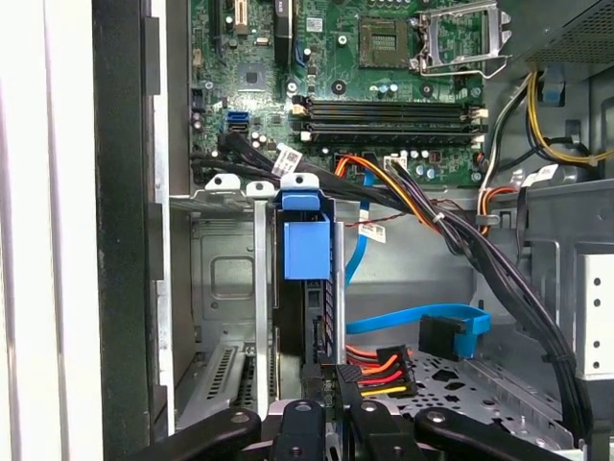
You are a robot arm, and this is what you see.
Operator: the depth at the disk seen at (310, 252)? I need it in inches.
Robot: 6.8 inches
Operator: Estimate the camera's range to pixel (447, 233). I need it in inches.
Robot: 10.4 inches
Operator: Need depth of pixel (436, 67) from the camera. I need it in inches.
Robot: 12.5 inches
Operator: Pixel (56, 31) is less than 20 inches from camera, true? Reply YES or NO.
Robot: YES
